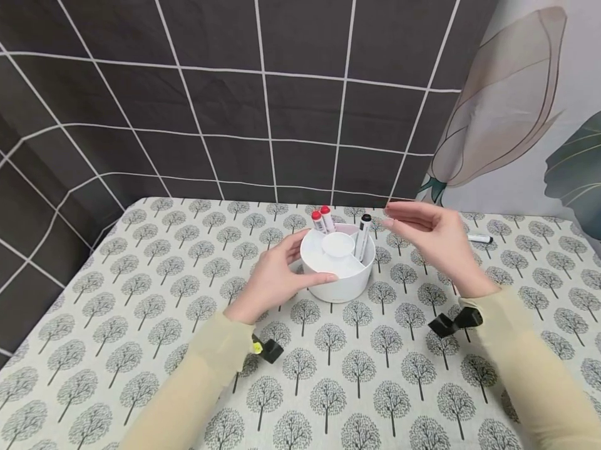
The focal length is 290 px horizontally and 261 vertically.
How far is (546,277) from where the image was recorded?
0.505m

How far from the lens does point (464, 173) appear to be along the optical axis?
0.542 metres

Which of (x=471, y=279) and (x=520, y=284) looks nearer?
(x=471, y=279)

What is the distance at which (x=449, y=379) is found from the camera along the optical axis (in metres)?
0.408

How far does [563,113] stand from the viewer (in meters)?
0.429

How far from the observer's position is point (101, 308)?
52.5 cm

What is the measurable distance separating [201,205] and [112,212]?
197 millimetres

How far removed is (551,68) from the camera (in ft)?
1.264

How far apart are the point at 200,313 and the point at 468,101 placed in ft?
1.954

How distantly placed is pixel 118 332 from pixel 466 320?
0.514 m

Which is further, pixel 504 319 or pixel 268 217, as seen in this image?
pixel 268 217

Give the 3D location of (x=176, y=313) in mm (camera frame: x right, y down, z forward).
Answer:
(-205, 165, 512)

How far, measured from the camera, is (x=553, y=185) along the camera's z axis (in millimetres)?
546

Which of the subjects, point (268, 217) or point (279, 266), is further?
point (268, 217)

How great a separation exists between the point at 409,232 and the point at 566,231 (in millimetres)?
461

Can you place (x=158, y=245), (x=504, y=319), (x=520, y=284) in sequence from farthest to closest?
(x=158, y=245) > (x=520, y=284) > (x=504, y=319)

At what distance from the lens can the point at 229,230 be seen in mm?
636

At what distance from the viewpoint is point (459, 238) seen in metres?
0.360

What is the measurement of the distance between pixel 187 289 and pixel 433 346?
0.425 meters

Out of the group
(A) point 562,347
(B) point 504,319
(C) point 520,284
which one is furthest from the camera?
(C) point 520,284

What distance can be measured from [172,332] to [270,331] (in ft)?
0.508

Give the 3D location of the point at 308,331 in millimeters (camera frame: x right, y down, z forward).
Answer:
(14, 193, 477)

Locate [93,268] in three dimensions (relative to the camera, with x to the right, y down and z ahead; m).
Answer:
(-0.377, 0.090, 0.580)
